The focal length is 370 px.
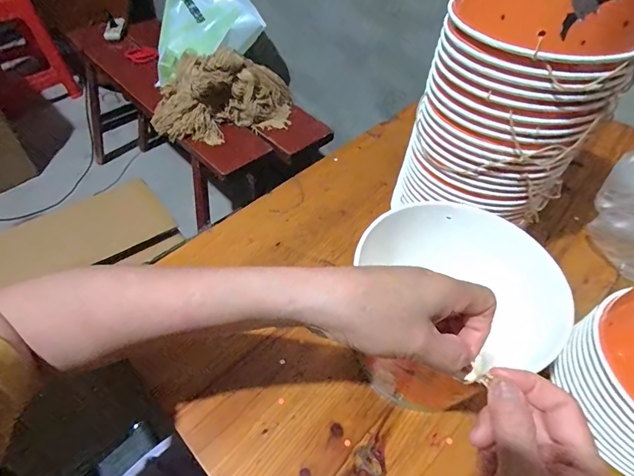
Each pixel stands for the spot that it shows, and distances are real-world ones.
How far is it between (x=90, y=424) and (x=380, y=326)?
1.716 feet

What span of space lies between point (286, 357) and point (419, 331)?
209 mm

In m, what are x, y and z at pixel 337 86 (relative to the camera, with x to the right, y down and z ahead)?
(0.057, -0.430, 1.072)

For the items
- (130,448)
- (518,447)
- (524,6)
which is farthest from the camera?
(130,448)

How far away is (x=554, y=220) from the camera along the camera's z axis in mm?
541

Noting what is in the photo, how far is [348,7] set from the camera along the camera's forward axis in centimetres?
95.2

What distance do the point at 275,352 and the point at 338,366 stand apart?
0.221 ft

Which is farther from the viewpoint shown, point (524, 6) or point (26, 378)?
point (524, 6)

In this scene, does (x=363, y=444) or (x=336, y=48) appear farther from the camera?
(x=336, y=48)

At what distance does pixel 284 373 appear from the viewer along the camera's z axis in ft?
1.246

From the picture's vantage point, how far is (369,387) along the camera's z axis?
0.380 m

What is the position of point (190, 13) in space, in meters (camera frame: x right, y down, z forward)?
(-0.357, -0.626, 1.023)

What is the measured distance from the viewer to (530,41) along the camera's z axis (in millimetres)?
296

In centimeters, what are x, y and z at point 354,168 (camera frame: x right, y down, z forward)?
(5.6, -10.9, 59.2)

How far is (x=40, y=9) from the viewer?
3.773ft

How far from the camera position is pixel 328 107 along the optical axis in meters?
1.112

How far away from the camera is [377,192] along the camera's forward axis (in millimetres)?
559

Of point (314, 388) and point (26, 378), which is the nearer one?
point (26, 378)

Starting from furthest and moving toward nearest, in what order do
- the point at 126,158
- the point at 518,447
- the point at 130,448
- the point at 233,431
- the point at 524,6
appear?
the point at 126,158 > the point at 130,448 > the point at 233,431 > the point at 524,6 > the point at 518,447

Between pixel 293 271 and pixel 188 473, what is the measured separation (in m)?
0.344

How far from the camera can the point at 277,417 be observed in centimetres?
35.4

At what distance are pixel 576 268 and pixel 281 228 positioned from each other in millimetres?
373
